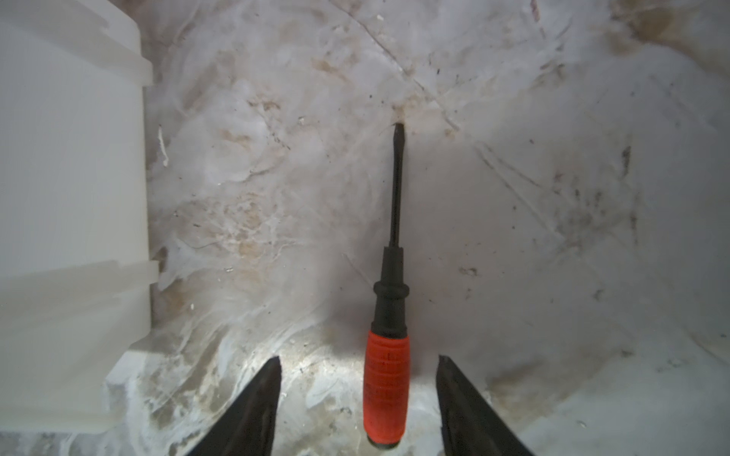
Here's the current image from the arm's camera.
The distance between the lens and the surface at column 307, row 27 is 11.6 cm.
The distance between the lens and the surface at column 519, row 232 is 10.7 cm.
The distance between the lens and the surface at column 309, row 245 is 12.0 cm.
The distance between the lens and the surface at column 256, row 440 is 6.7 cm.
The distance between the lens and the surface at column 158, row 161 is 12.9 cm.
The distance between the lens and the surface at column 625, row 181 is 10.1 cm.
